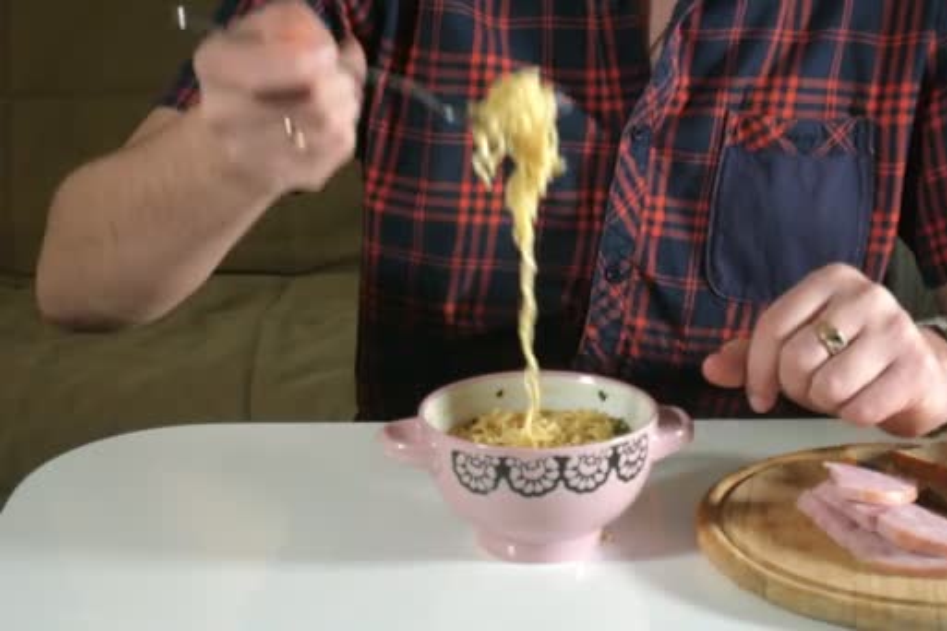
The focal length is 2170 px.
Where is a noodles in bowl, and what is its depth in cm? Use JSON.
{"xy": [538, 476], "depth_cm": 116.1}
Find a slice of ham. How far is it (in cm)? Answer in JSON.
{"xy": [877, 545], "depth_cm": 117.9}
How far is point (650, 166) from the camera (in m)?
1.545
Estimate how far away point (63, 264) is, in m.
1.495
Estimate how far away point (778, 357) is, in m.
1.285
